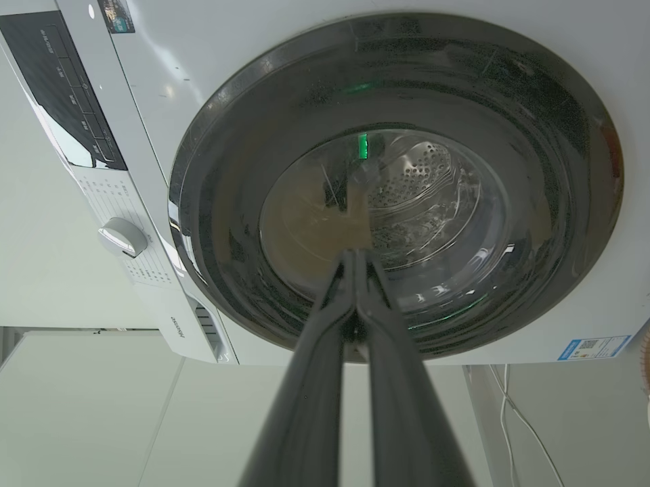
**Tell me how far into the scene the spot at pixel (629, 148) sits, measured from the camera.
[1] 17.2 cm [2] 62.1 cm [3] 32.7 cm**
3

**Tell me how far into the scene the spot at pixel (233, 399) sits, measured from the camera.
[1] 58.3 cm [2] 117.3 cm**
2

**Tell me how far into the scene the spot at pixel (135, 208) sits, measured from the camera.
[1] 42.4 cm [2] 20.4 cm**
1

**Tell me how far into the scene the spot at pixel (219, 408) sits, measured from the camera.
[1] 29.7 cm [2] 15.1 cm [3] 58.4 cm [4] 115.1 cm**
4

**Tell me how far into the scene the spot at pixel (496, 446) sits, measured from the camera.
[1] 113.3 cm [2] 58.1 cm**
1

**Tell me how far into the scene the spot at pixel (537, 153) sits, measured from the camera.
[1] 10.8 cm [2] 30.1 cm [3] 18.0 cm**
2

